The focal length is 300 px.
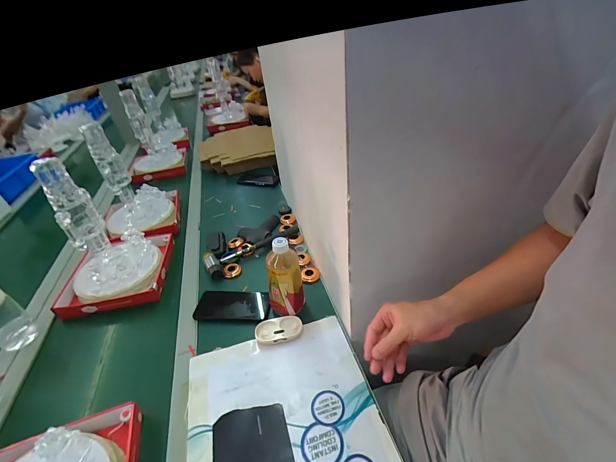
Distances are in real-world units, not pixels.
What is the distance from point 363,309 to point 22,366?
67.3 cm

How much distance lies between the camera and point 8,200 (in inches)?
40.18

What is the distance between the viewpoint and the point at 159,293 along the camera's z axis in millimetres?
690

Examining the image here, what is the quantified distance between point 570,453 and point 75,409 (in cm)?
90.9

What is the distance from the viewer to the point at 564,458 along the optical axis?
8.96 inches

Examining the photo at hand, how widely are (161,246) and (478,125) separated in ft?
2.537

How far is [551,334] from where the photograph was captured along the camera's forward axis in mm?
270

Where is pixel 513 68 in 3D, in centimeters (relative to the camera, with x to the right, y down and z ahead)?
(26.1, -20.6, 38.3)

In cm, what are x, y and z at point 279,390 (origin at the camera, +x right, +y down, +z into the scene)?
(-4.9, 27.1, 51.1)

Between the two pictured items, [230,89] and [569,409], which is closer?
[569,409]

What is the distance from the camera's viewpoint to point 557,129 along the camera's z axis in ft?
1.425

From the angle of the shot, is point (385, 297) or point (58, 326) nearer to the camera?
point (385, 297)

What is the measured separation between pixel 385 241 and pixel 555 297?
0.765 ft

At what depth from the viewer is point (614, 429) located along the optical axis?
0.198 m

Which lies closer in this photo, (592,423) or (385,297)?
(592,423)

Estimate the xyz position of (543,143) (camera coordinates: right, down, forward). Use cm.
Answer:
(34.7, -12.9, 44.5)

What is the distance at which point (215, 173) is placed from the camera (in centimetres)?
107.8

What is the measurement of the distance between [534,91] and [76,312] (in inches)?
36.67

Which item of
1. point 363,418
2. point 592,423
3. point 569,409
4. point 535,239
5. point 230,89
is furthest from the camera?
point 230,89

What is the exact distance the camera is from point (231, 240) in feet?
2.603

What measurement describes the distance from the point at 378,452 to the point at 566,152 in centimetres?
52.4

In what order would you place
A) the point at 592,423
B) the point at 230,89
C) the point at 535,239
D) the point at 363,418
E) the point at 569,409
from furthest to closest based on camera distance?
the point at 230,89 → the point at 363,418 → the point at 535,239 → the point at 569,409 → the point at 592,423

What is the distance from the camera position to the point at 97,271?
0.663 metres
